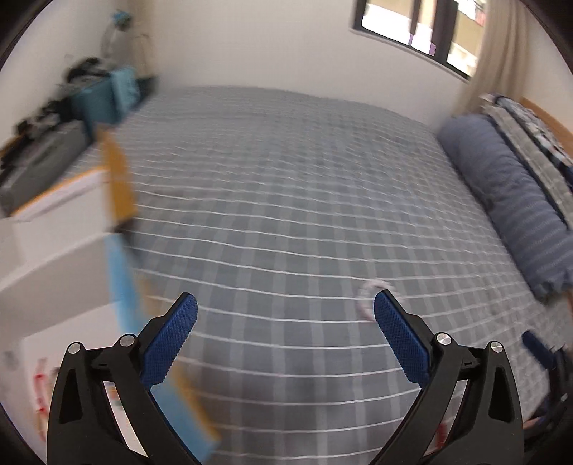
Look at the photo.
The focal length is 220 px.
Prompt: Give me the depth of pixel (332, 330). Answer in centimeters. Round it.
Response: Close to 26 centimeters.

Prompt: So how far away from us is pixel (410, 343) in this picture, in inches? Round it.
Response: It's 3 inches away.

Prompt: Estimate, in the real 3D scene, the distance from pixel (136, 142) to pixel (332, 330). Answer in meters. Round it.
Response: It comes to 0.79 meters.

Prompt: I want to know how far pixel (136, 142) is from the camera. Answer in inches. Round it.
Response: About 23 inches.

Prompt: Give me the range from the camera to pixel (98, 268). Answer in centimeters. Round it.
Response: 19 centimeters.

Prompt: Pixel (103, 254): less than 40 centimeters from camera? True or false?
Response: true

